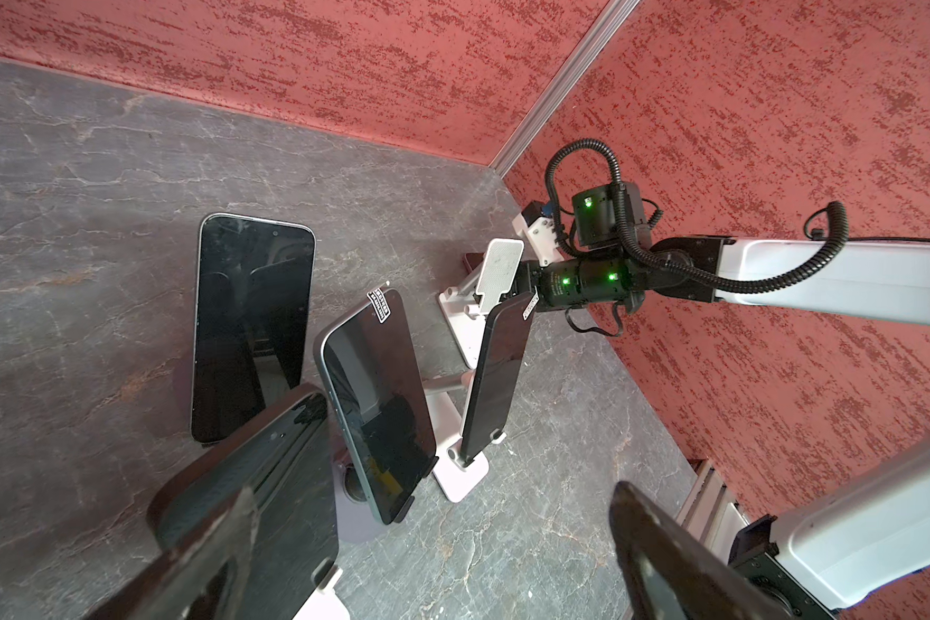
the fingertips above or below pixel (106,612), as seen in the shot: Above.
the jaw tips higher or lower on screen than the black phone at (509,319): Lower.
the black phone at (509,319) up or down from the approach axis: Down.
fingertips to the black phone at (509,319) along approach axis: 189 millimeters.
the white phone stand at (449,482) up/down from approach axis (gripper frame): 224 millimeters down.
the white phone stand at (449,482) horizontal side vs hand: Right.
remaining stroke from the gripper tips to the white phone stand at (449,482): 181 millimeters.
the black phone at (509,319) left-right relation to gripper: Right.
